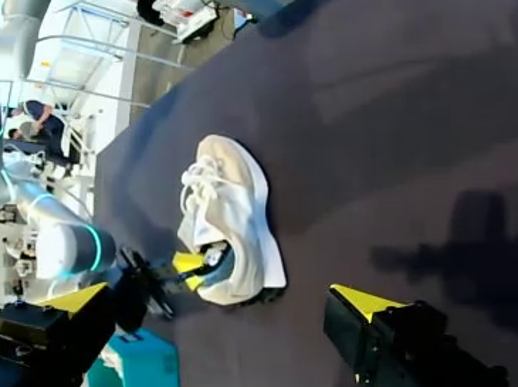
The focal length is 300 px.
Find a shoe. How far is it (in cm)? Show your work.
Pixel: (223, 214)
Endpoints: (179, 229), (265, 211)
Apparent size = sqrt((265 - 179)^2 + (229 - 211)^2) = 88 px
Actual size: about 13.2 cm
Depth = focal length * actual size / apparent size = 300 * 13.2 / 88 = 45.0 cm
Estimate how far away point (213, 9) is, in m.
2.032
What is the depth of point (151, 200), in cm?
77.6
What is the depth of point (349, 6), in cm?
37.7
